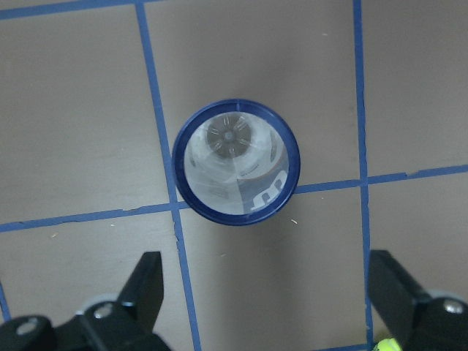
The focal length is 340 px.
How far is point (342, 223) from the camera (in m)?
0.43
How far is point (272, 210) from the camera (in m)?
0.31
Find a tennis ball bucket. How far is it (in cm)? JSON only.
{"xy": [215, 150], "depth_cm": 39.4}
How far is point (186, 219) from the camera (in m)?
0.41
